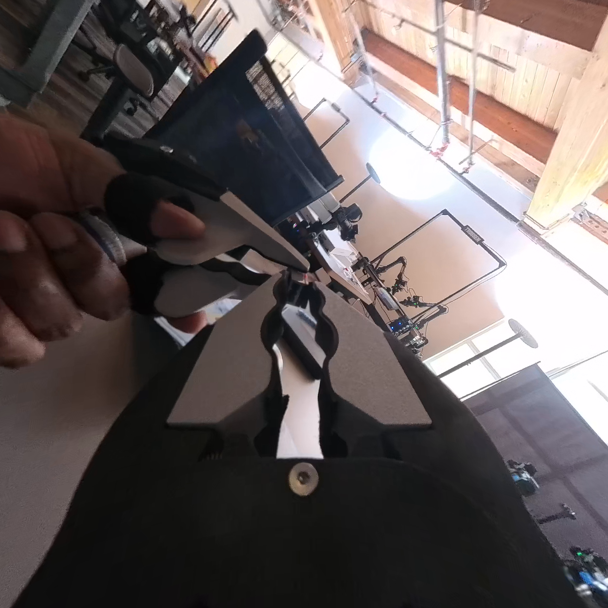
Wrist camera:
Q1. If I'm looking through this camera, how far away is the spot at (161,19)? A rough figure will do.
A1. 107 in.

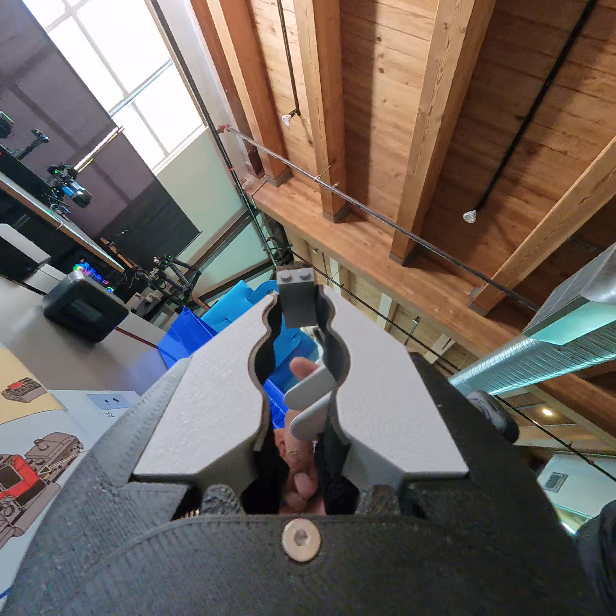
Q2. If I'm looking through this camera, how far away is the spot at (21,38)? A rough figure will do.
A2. 101 in.

